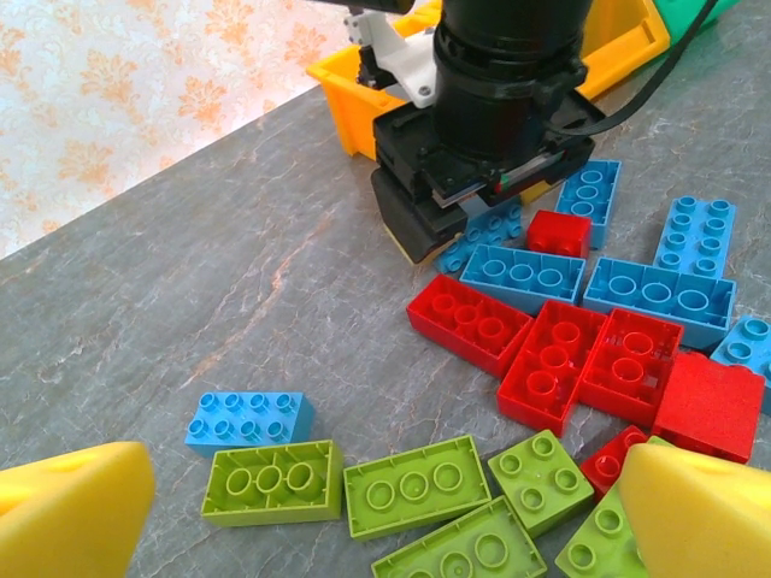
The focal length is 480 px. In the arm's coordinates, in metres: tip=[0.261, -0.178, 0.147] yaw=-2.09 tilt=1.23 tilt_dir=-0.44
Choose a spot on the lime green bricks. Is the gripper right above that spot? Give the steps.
Lime green bricks: at (416, 484)
Going straight down, the gripper lands: below the image
Offset right in the image ≈ -0.017 m
Offset up in the image ≈ 0.047 m
Image right, in the arm's axes = (cos(yaw), sin(yaw)) = (cos(-2.09), sin(-2.09)) = (-0.496, -0.868)
Image up, in the arm's axes = (-sin(yaw), cos(yaw)) = (0.868, -0.496)
Move = offset right × image right + offset up × image up = -0.017 × (-0.496, -0.868) + 0.047 × (0.868, -0.496) = (0.049, -0.009) m
New position = tip + move = (0.261, -0.178) + (0.049, -0.009) = (0.310, -0.187) m
Distance to move = √(0.049² + (-0.009)²) = 0.050 m
Lined up (within 0.02 m)? 0.050 ≥ 0.02, so no
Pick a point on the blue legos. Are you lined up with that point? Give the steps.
Blue legos: at (524, 275)
Going straight down, the gripper lands: below the image
Offset right in the image ≈ 0.054 m
Offset up in the image ≈ 0.157 m
Image right, in the arm's axes = (cos(yaw), sin(yaw)) = (cos(-2.09), sin(-2.09)) = (-0.496, -0.868)
Image up, in the arm's axes = (-sin(yaw), cos(yaw)) = (0.868, -0.496)
Move = offset right × image right + offset up × image up = 0.054 × (-0.496, -0.868) + 0.157 × (0.868, -0.496) = (0.109, -0.125) m
New position = tip + move = (0.261, -0.178) + (0.109, -0.125) = (0.370, -0.303) m
Distance to move = √(0.109² + (-0.125)²) = 0.166 m
Lined up (within 0.02 m)? 0.166 ≥ 0.02, so no
